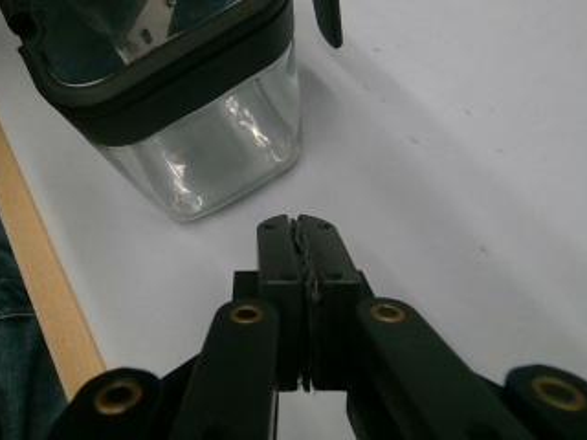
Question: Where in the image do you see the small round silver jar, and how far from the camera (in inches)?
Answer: Not in the image.

Question: What distance is the point at <386, 250> from the camera at? Report lengths in inches.
Answer: 6.4 inches.

Question: How far back from the lens is the jar at <221, 138>? Report lengths in inches.
Answer: 5.2 inches.

